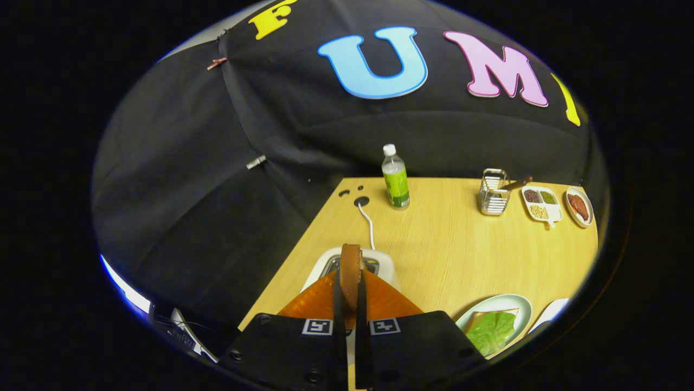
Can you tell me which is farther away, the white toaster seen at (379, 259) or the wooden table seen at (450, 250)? wooden table
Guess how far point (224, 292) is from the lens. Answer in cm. 56.4
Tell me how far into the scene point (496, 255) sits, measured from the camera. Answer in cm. 29.1
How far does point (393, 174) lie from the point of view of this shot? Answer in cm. 46.1
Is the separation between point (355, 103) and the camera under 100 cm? yes
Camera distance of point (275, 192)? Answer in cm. 89.5
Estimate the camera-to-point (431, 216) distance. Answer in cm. 46.7
